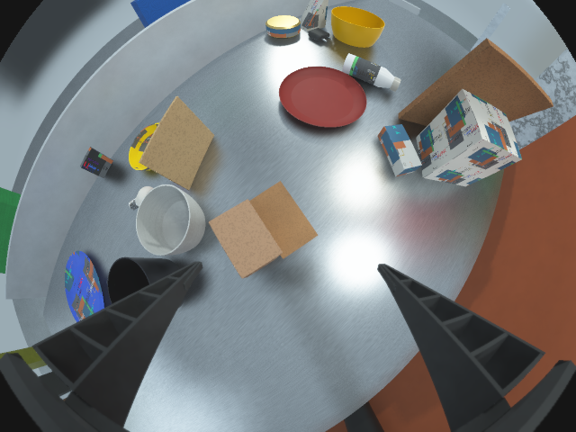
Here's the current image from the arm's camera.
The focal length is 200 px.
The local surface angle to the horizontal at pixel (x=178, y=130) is 77 degrees.
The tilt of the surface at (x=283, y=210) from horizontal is 0 degrees.
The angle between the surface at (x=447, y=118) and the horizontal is 90 degrees.
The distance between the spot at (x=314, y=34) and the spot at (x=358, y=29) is 10.4 centimetres.
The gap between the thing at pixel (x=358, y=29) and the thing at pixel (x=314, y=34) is 1.5 centimetres.
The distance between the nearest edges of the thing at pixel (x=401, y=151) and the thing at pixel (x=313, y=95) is 4.0 centimetres.
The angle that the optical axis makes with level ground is 80 degrees.
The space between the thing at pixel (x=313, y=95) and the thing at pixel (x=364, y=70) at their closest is 0.6 centimetres.
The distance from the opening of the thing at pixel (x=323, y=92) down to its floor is 1.3 centimetres.
